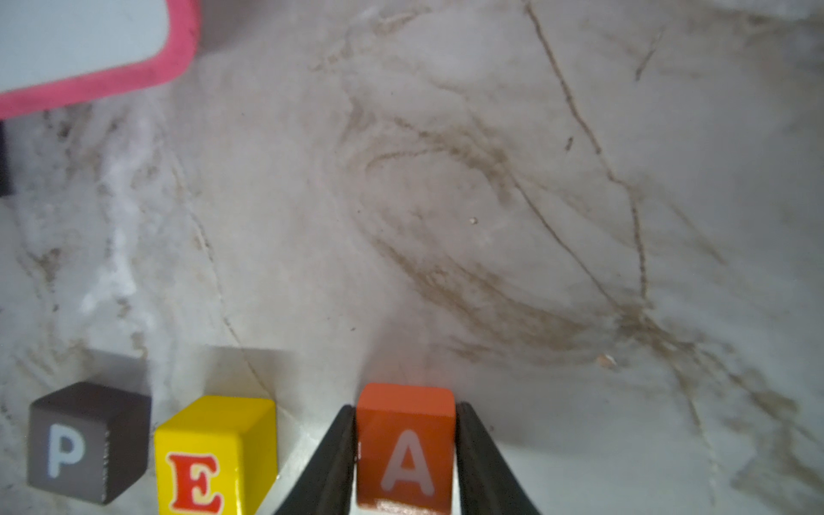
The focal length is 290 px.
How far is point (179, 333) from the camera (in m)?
0.11
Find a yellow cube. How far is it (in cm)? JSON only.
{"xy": [216, 444], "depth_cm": 8.6}
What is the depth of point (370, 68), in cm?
9.3
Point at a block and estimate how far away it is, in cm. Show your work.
Location: (404, 417)
Endpoints: (358, 446), (453, 451)
Size in the image = √((453 − 358)² + (451 − 446)²) = 95 px
Real size ≈ 2.8 cm
Distance from the camera = focal length × real size / size in the image = 290 × 2.8 / 95 = 8.5 cm
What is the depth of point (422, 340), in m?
0.10
